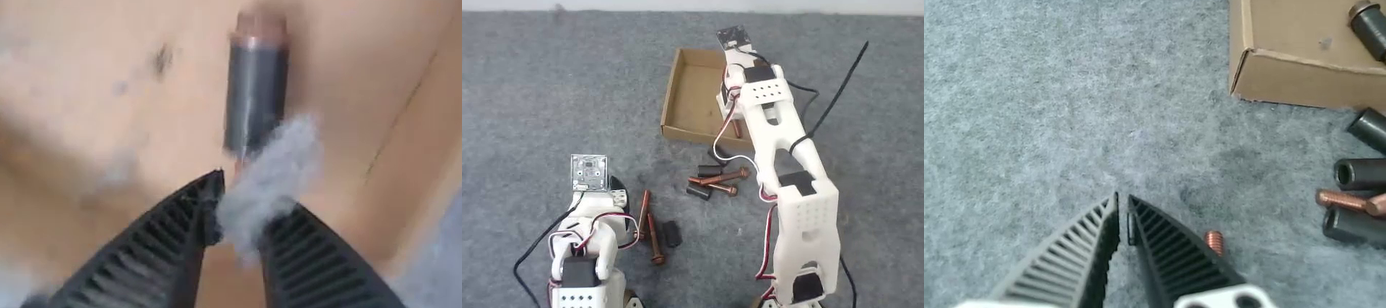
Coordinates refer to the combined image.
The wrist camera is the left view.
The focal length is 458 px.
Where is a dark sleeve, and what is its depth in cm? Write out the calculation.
Position in the image: (256, 94)
Edges: (227, 100), (283, 104)
Span in pixels = √((283 − 227)² + (104 − 100)²) = 56 px
Real span ≈ 1.9 cm
Depth = focal length × real span / span in pixels = 458 × 1.9 / 56 = 15.5 cm
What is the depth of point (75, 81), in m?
0.15
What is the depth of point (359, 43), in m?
0.15
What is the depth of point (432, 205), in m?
0.12
